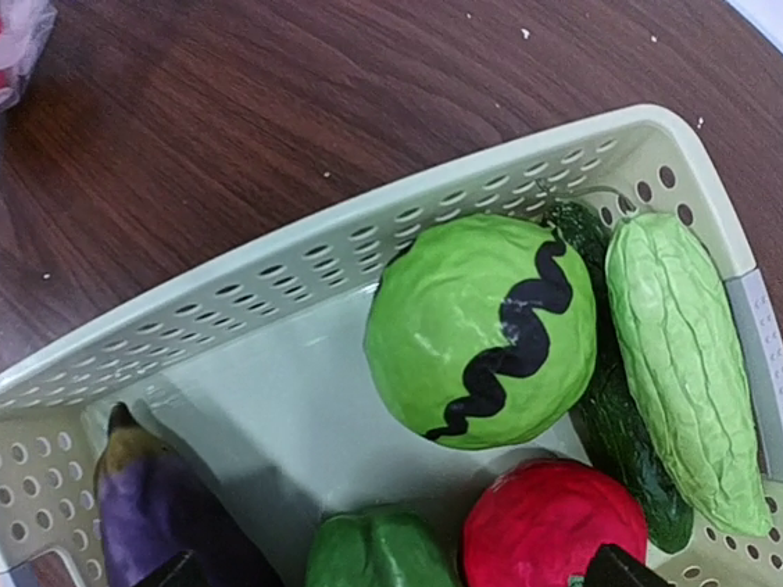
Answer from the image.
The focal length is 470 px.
After turning the image 90 degrees counterclockwise, is the bumpy green gourd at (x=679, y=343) above or below the red toy fruit at (x=535, y=533)? -> above
Pushed sideways the short way to the frame's border, which border does the bumpy green gourd hit, right or left? -> right
If the gripper was sweeping leftward in the camera view to line up with the red toy fruit at (x=535, y=533) and stopped now, which describes its error, overshot or stopped short? -> overshot
If you swept your eyes down from the top edge of the picture, which of the bumpy green gourd or the red toy fruit at (x=535, y=533) would you come to first? -> the bumpy green gourd
